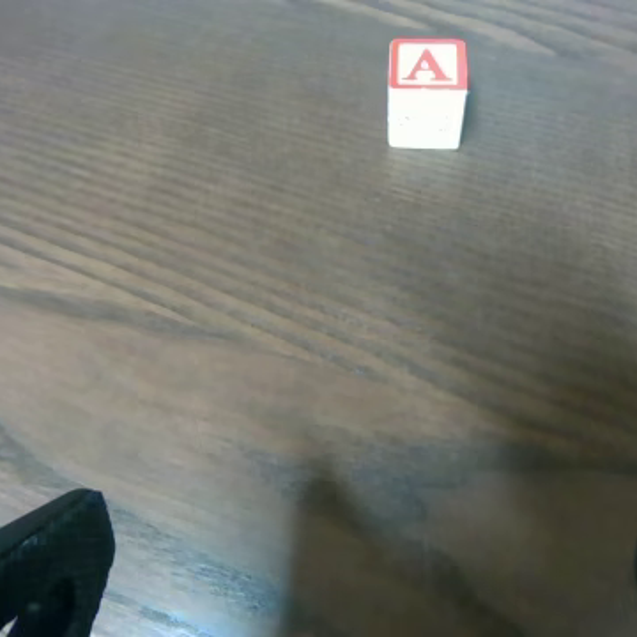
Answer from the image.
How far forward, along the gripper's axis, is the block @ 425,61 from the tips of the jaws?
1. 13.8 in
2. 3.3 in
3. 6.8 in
3
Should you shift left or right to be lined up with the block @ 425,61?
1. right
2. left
1
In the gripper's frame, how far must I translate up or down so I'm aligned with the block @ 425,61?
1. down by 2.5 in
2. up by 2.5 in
2
